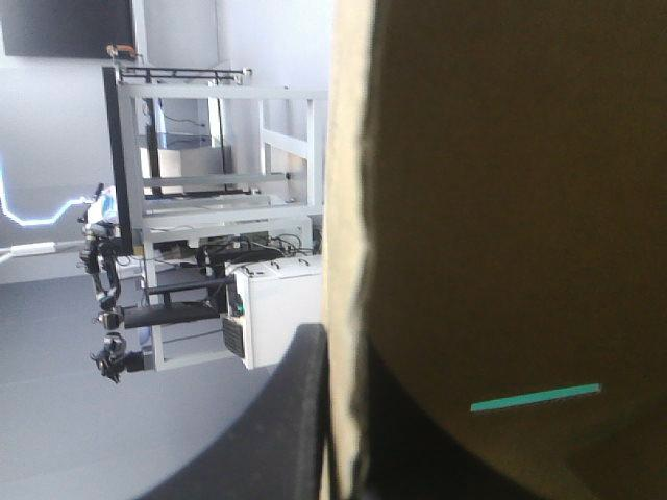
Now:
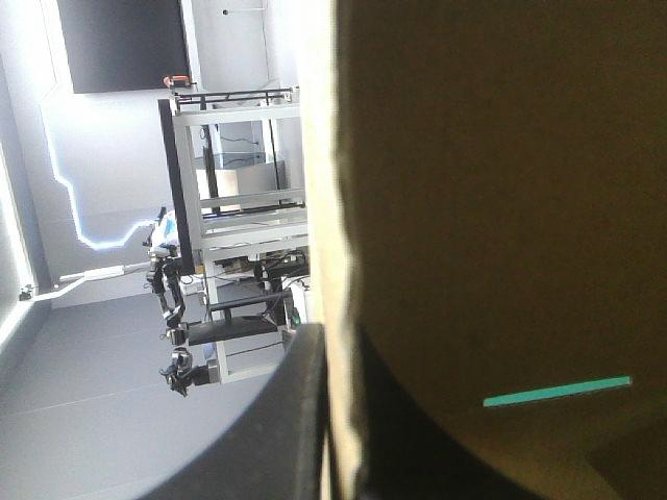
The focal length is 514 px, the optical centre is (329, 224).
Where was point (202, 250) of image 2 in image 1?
[143, 230]
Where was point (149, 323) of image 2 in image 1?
[79, 306]
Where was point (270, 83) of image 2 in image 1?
[220, 64]
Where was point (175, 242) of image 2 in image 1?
[114, 220]
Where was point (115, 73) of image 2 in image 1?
[52, 36]
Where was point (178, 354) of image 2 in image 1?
[111, 339]
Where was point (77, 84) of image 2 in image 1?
[10, 45]
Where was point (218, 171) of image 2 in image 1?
[161, 151]
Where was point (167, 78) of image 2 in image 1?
[110, 46]
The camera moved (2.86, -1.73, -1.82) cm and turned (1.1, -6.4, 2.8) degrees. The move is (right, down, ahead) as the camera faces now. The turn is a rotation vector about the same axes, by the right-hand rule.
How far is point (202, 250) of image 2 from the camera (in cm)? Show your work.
Match in image 1: (143, 230)
Lens distortion: small
Without the rotation = (143, 230) rotated by (-1.1, 6.4, -2.8) degrees = (206, 247)
Disparity in x = 206 - 202 = 4 px, too small to triangulate
Depth by eye ≈ 274.7 cm
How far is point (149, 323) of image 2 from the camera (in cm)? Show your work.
Match in image 1: (79, 306)
Lens distortion: small
Without the rotation = (79, 306) rotated by (-1.1, 6.4, -2.8) degrees = (150, 322)
Disparity in x = 150 - 149 = 1 px, too small to triangulate
Depth by eye ≈ 429.6 cm
